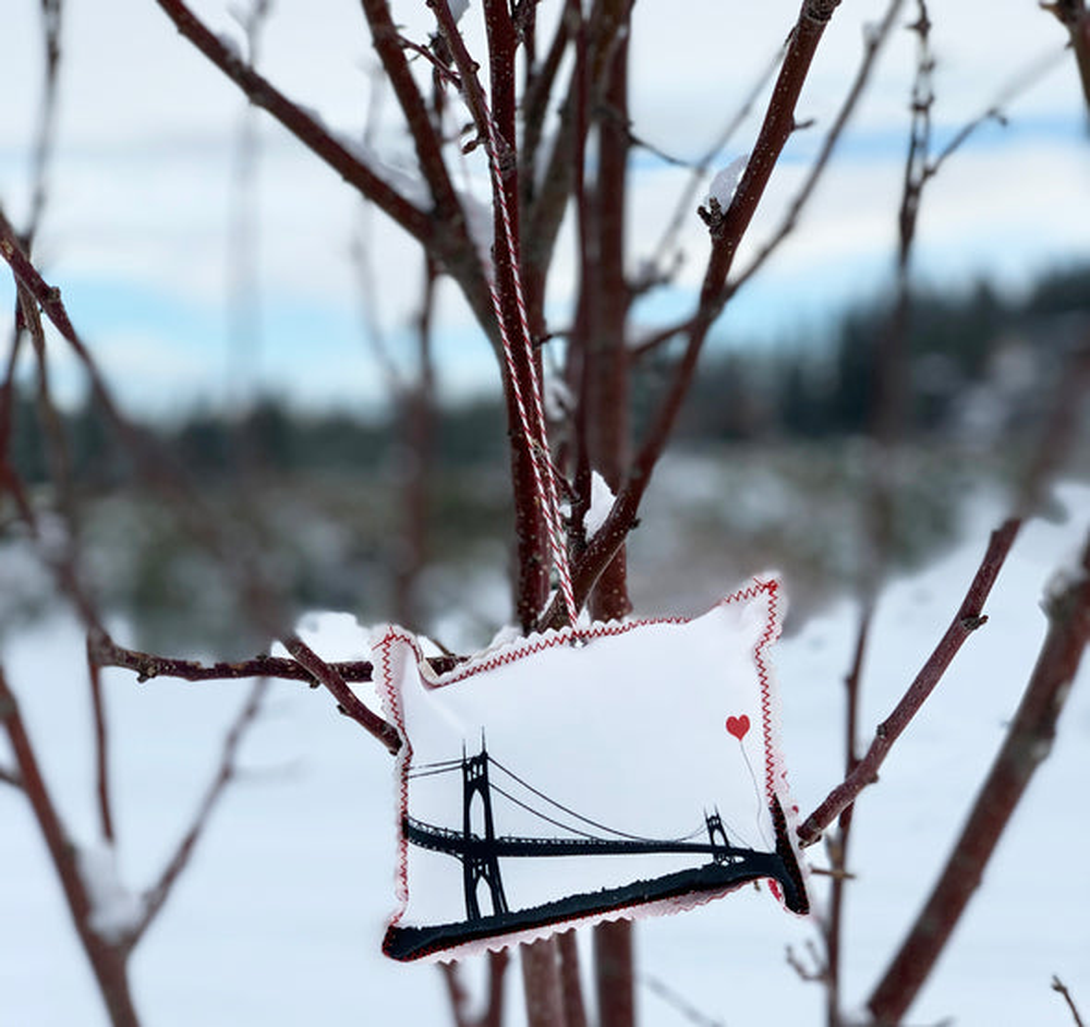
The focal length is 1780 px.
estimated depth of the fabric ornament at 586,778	44 cm
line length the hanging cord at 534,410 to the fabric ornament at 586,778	10 cm
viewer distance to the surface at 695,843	45 cm
